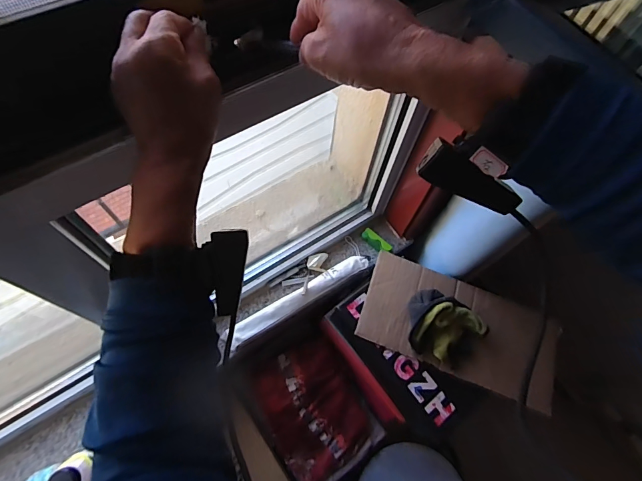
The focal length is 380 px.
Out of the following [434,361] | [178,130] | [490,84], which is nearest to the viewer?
[490,84]

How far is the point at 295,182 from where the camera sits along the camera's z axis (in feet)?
3.328

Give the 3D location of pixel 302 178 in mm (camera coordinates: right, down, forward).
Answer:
(-52, -171, 1026)

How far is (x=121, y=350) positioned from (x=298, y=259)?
0.604 m

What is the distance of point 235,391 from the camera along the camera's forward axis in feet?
2.834

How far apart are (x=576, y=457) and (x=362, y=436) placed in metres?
0.465

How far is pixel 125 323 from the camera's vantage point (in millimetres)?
273

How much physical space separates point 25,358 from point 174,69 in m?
0.808

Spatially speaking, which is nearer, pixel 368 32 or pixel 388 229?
pixel 368 32

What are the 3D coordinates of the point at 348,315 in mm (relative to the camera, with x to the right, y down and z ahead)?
(51, 146, 745)

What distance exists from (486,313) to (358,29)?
2.272 feet

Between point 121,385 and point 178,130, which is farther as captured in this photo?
point 178,130

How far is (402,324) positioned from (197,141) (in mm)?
575

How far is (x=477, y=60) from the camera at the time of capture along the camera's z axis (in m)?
0.218

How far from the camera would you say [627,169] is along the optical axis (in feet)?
0.663

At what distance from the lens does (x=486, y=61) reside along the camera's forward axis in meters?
0.216

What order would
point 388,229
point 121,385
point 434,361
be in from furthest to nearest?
point 388,229 > point 434,361 > point 121,385

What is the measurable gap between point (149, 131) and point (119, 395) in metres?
0.196

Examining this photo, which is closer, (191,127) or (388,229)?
(191,127)

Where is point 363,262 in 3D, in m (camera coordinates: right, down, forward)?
(0.095, 0.049, 0.864)

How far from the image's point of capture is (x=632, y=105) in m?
0.201

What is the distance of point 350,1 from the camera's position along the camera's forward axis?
0.793 ft

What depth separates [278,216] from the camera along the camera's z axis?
3.025 feet
